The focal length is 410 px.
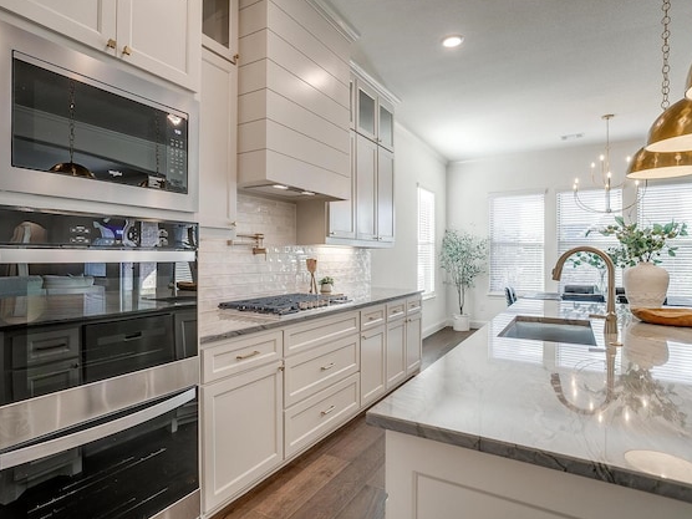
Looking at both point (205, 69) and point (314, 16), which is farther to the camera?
point (314, 16)

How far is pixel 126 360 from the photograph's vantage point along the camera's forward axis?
4.81ft

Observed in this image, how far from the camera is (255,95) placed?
235cm

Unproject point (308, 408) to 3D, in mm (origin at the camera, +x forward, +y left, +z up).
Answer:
(2525, 240, -925)

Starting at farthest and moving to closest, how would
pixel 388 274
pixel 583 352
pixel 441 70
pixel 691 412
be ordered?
pixel 388 274 → pixel 441 70 → pixel 583 352 → pixel 691 412

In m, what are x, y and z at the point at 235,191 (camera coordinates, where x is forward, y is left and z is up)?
(2.38, 0.65, 0.40)

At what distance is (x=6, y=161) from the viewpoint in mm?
1126

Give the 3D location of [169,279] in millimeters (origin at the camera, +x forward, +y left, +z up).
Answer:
(1620, 715, -81)

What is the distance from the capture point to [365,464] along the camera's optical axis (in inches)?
98.5

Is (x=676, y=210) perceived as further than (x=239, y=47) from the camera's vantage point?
Yes

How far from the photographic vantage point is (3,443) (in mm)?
1128

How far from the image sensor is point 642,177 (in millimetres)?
2599

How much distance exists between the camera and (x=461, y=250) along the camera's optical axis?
274 inches

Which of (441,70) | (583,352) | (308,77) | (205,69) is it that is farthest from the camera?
(441,70)

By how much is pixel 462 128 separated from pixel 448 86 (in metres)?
1.52

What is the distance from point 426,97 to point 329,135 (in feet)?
6.48

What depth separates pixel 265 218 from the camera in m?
3.00

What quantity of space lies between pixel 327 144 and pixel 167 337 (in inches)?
71.6

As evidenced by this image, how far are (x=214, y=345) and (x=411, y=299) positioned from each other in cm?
259

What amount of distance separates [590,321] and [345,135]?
204 centimetres

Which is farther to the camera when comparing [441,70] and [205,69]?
[441,70]

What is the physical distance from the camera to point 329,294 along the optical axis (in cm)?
342

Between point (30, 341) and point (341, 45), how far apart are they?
2.78 meters
